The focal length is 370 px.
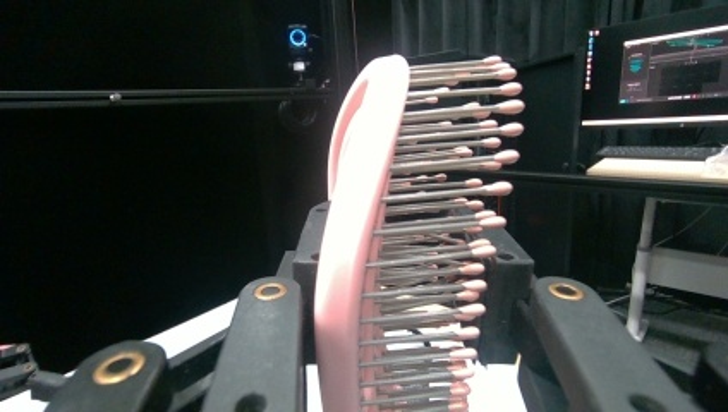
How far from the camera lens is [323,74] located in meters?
1.416

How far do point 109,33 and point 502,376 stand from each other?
45.98 inches

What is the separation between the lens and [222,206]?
4.116ft

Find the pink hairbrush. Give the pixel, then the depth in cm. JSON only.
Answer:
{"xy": [356, 258], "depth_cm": 6.5}

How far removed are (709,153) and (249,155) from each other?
4.705 ft

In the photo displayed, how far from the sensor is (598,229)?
179.5cm

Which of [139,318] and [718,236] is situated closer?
[139,318]

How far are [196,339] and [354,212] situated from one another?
0.529m

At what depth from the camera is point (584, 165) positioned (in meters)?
1.537

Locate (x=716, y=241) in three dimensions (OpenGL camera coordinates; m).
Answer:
(1.338, -0.133, -1.404)

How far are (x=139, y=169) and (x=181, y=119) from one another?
188 millimetres

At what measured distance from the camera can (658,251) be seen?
1382 millimetres

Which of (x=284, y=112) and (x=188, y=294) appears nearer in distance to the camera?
(x=188, y=294)

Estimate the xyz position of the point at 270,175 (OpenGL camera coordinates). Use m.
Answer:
(-0.339, 0.110, -1.366)

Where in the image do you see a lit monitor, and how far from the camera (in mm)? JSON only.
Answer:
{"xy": [679, 72], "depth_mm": 1205}

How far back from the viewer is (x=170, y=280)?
3.842ft

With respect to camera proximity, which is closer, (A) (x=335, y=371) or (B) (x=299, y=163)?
(A) (x=335, y=371)

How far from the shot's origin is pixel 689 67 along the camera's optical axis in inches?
46.70

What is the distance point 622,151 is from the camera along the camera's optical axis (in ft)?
4.100
